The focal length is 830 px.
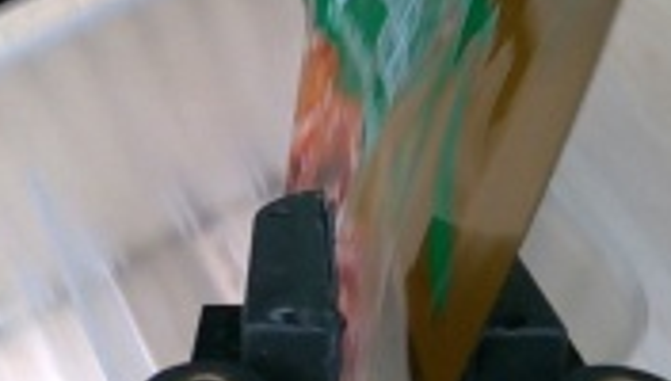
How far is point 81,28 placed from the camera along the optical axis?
0.197 m

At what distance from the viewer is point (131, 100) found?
0.220 metres

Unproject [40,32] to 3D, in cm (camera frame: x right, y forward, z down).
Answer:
(-7.1, 19.6, -3.8)

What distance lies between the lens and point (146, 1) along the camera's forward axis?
201 mm

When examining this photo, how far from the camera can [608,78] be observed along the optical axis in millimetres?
285

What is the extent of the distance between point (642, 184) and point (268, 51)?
12.4 cm

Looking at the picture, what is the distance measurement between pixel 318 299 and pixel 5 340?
0.206 metres

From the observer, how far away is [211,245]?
0.266m

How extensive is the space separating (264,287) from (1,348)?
7.92 inches

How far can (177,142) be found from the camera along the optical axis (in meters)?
0.242

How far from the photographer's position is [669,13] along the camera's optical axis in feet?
0.973

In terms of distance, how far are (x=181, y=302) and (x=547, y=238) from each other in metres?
0.115

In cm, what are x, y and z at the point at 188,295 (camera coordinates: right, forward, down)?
(-4.6, 25.8, 3.3)

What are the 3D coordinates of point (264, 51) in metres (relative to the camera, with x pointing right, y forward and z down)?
(-0.020, 0.232, -0.039)

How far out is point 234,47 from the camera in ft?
0.738

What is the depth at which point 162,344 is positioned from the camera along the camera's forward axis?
251 mm
